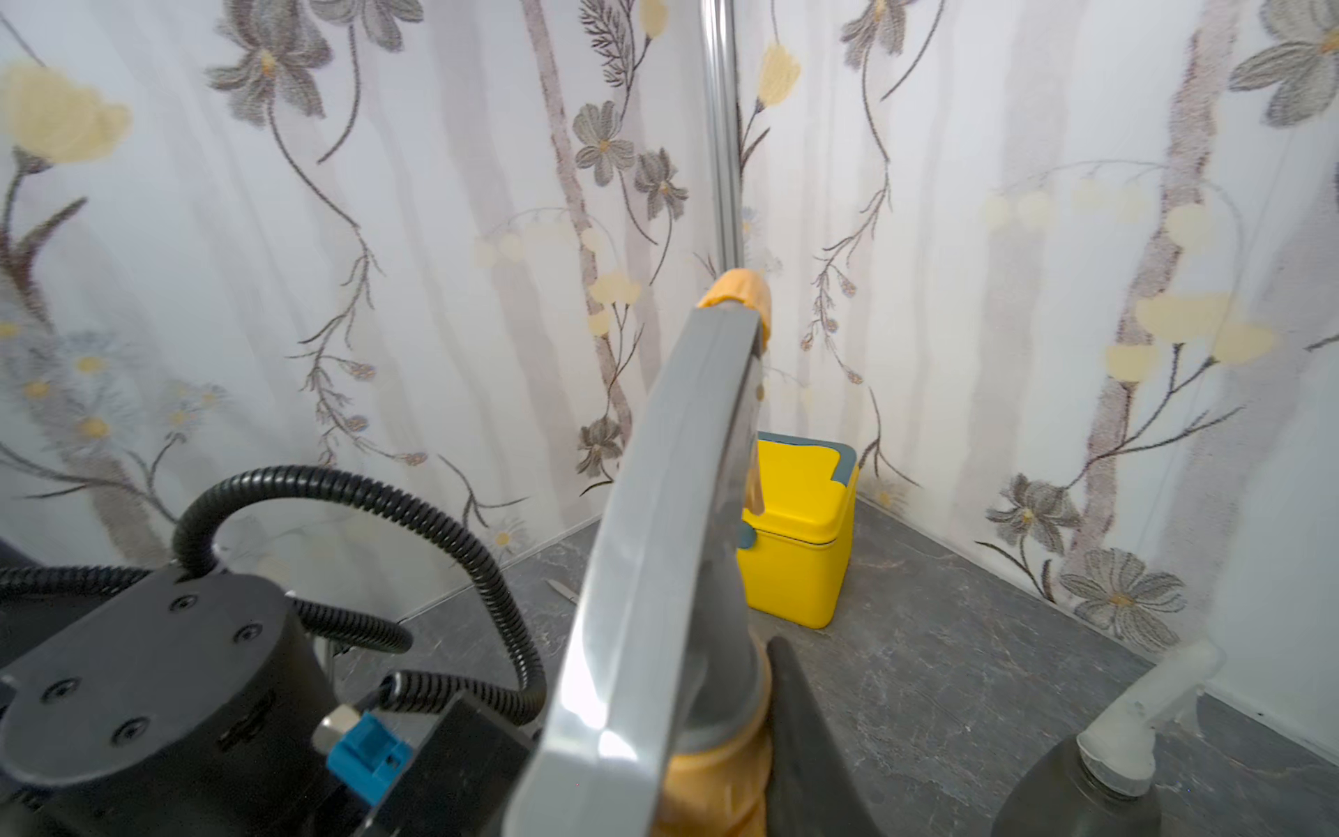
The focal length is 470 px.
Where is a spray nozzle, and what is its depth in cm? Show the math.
Pixel: (1118, 739)
Opposite edges: (1096, 778), (1224, 656)
Span in the image = √((1224 − 1096)² + (778 − 656)²) = 177 px
Physical span ≈ 9.3 cm
Depth = focal length × physical span / span in the image = 470 × 9.3 / 177 = 24.7 cm
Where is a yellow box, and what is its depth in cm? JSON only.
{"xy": [792, 542], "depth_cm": 50.3}
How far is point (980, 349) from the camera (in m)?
0.553
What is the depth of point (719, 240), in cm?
80.2
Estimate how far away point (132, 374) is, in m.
0.483
